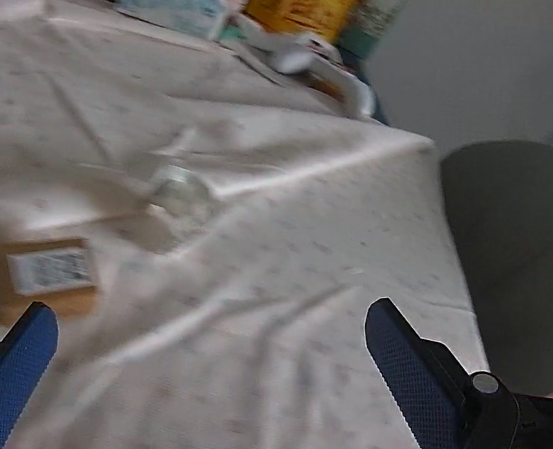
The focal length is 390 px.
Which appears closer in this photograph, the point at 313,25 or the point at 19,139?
the point at 19,139

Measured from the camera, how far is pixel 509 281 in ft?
1.826

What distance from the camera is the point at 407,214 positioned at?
0.397m

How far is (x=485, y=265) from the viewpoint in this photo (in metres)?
0.594

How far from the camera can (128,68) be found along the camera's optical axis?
0.327m

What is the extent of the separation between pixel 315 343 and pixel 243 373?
0.053m

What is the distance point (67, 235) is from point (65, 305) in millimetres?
57

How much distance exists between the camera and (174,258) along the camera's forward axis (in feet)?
0.705

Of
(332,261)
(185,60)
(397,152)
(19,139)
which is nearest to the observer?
(19,139)

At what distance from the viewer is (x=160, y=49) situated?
382 millimetres

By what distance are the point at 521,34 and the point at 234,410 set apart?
113.4 cm

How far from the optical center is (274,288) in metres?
0.238

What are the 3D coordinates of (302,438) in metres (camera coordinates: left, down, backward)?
(-0.018, 0.110, -0.178)

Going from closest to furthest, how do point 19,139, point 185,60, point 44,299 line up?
point 44,299
point 19,139
point 185,60

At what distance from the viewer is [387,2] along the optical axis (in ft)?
2.494

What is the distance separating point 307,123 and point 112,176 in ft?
0.705

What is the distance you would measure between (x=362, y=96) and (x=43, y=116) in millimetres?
398

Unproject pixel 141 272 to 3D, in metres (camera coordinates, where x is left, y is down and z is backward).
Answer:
(0.071, 0.027, -0.198)

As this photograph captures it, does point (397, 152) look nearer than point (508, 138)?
Yes

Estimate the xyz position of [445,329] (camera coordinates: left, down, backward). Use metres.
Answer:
(-0.145, 0.089, -0.298)

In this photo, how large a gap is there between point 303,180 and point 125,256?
0.183 metres

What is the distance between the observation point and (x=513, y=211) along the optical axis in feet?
1.901

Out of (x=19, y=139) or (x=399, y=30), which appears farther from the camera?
(x=399, y=30)
